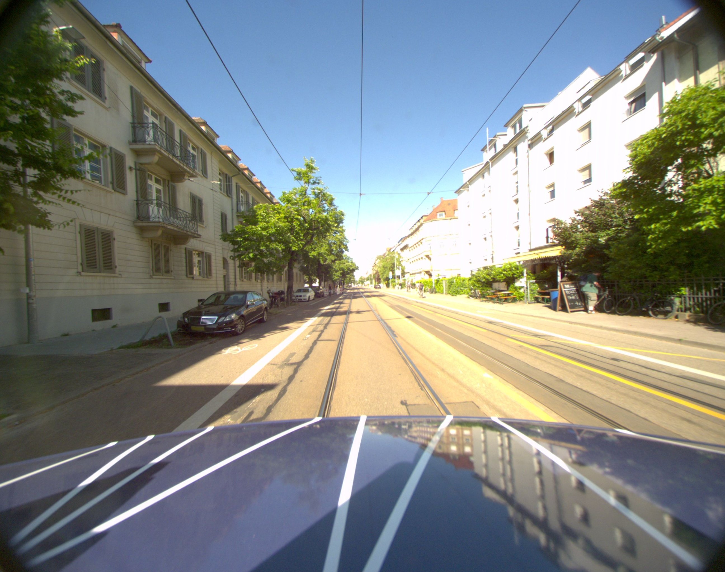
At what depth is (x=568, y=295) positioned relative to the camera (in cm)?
1139

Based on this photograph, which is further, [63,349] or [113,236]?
[113,236]

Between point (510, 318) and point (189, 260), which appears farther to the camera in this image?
point (189, 260)

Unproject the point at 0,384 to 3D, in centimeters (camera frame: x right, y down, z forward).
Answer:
(-674, 177, 472)

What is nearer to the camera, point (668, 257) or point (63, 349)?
point (63, 349)

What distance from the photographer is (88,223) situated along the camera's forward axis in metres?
9.09

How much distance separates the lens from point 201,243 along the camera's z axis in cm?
1569

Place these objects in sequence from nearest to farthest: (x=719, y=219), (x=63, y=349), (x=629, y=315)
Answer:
(x=719, y=219), (x=63, y=349), (x=629, y=315)

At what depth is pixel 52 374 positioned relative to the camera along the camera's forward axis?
523cm

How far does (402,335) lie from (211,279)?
14286mm

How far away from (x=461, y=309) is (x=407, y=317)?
5644 millimetres

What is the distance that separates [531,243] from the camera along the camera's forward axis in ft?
77.4

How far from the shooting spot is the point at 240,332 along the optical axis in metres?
8.67

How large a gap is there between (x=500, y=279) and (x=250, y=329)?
15.8 meters

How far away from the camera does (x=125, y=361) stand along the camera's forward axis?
6.04 meters

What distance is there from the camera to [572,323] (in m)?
9.68

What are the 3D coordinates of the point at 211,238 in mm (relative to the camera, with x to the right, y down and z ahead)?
(-10027, -3306, 16795)

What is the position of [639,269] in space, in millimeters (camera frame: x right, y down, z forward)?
(9836, -699, 9090)

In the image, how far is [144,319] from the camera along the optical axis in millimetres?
11290

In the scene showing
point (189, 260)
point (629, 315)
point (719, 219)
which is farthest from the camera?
point (189, 260)

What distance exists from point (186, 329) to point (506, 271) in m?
17.7

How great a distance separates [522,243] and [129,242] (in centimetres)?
2910

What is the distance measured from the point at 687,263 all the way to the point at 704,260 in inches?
13.1
